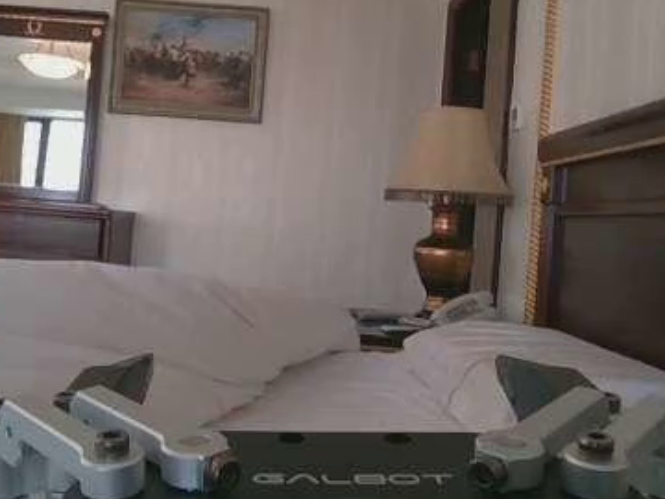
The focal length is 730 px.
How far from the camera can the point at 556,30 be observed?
2.171m

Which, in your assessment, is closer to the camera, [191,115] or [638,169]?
[638,169]

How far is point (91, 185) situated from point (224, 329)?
9.104 feet

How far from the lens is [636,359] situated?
1.511 meters

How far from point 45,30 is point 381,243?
204.6cm

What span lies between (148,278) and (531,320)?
1.472 m

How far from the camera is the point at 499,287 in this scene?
2588 millimetres

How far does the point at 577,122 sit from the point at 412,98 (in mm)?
1852

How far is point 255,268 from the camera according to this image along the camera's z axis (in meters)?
3.743

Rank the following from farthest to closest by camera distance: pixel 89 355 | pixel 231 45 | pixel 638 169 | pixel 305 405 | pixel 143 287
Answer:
1. pixel 231 45
2. pixel 638 169
3. pixel 305 405
4. pixel 143 287
5. pixel 89 355

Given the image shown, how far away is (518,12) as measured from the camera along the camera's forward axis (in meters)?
2.574

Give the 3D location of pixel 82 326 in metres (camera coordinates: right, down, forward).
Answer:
(-0.297, 0.090, 0.846)

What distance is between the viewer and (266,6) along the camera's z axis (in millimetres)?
3686

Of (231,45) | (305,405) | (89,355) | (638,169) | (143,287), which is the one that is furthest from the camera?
(231,45)

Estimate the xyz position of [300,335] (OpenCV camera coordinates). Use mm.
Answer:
(-66, 168, 1444)

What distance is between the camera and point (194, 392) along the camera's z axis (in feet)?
3.334

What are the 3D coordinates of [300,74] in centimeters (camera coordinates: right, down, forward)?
(-17.2, -91.0, 371.5)

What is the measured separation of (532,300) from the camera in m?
2.198

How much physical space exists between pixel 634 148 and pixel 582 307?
1.419 ft

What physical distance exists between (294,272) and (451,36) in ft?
4.725

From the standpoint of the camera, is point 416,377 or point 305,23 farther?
point 305,23

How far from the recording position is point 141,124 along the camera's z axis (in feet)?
12.033

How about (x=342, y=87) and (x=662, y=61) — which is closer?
(x=662, y=61)
